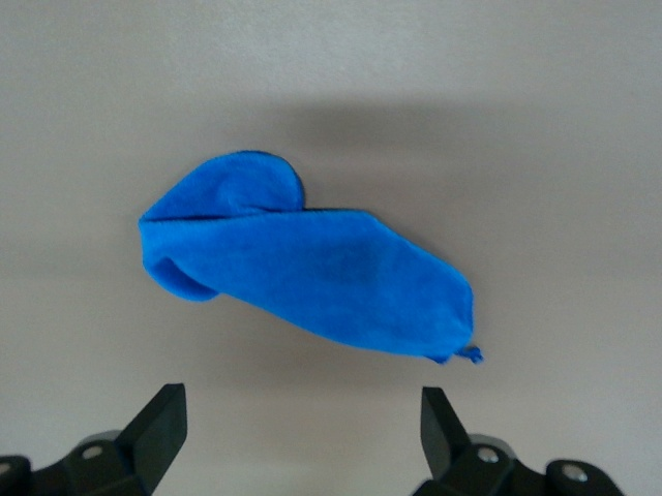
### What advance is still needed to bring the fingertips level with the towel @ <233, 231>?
approximately 144 mm

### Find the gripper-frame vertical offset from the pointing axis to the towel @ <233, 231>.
up by 57 mm

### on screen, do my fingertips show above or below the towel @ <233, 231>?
below

